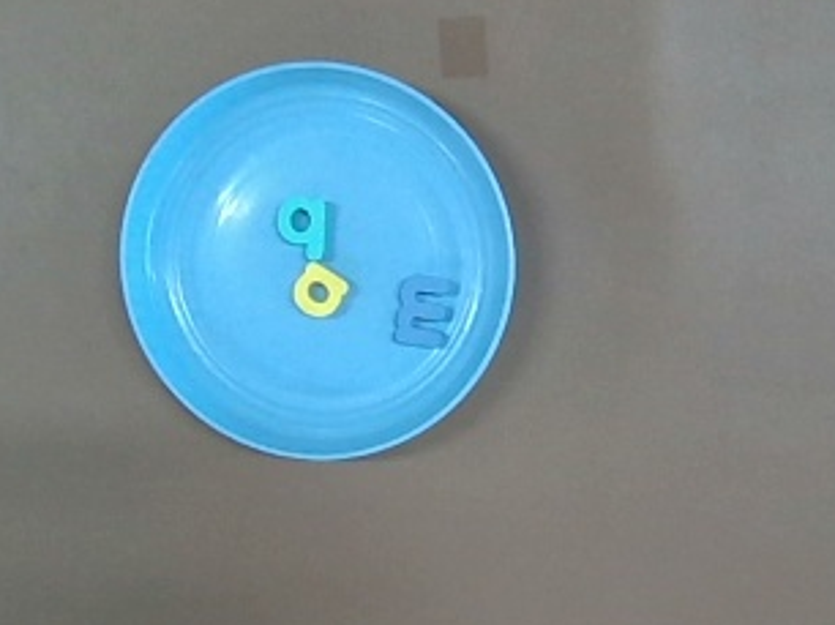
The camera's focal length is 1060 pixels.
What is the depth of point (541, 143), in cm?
54.6
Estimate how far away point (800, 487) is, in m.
0.572
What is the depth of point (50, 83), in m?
0.541
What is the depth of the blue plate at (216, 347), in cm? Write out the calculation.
Actual size ≈ 20.1 cm
Edges: (118, 262), (517, 262)
Apparent size = 517 − 118 = 399 px
Distance = focal length × actual size ÷ apparent size = 1060 × 20.1 ÷ 399 = 53.4 cm
